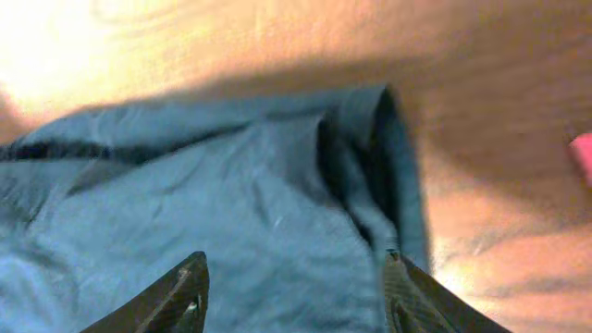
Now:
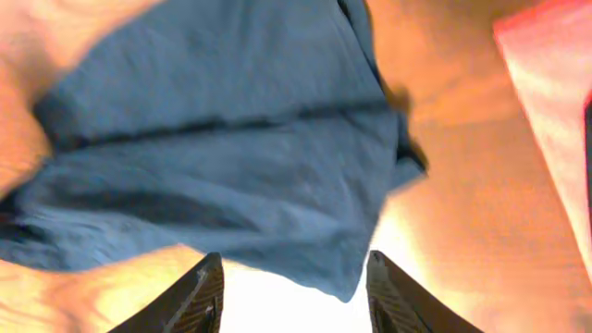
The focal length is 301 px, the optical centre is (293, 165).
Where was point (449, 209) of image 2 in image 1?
out of view
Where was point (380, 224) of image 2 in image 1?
out of view
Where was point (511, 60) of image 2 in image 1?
out of view
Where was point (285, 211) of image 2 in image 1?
out of view
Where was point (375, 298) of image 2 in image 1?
on the gripper
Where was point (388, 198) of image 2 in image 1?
out of view
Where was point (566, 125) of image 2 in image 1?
out of view
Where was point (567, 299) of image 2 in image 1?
out of view
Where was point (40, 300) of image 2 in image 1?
out of view
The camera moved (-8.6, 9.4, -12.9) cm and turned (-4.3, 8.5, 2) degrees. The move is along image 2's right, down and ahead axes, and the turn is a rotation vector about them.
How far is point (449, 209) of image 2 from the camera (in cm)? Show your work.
In image 1: out of view, so can't triangulate
Depth by eye: about 29.2 cm
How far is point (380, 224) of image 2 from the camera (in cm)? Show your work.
In image 1: out of view, so can't triangulate
Depth by eye: about 31.4 cm
